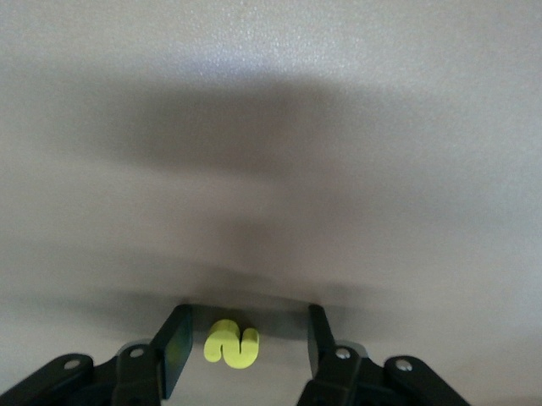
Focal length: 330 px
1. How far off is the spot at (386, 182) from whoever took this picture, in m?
Roughly 0.133 m.
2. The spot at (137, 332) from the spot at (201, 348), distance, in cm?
Roughly 3.1 cm.
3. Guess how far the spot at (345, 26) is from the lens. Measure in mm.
Roughly 115 mm.
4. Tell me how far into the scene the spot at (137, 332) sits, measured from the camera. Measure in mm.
Roughly 156 mm.
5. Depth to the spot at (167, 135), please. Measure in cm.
Roughly 12.7 cm.
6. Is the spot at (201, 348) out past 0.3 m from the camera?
Nope.
